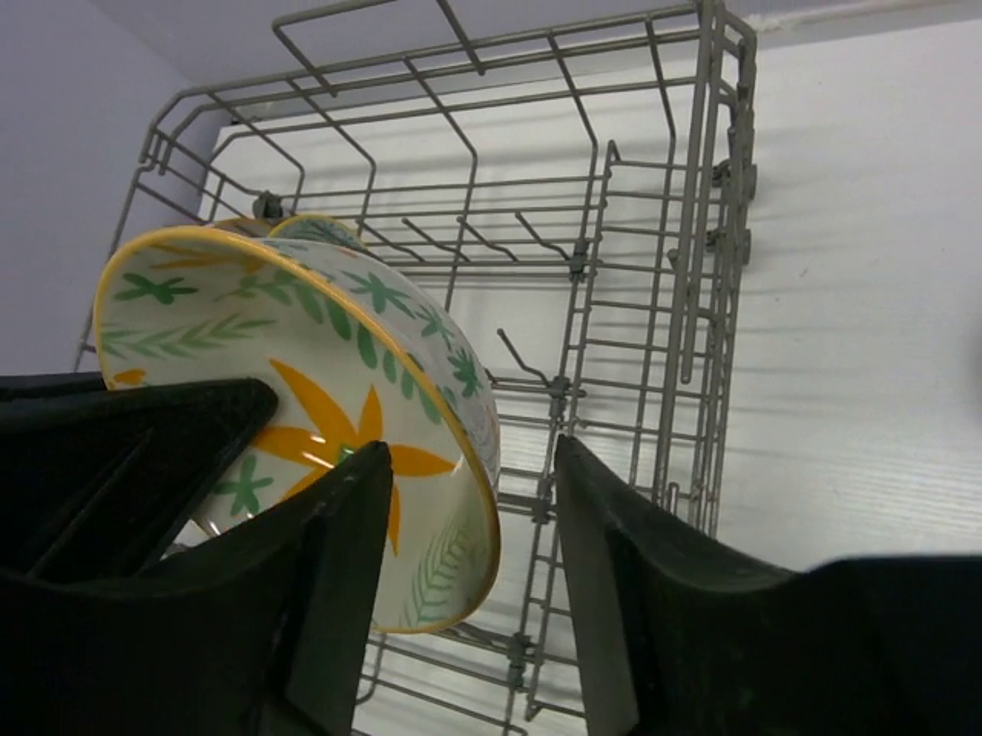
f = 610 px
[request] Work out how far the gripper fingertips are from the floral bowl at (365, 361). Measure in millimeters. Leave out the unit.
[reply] 54
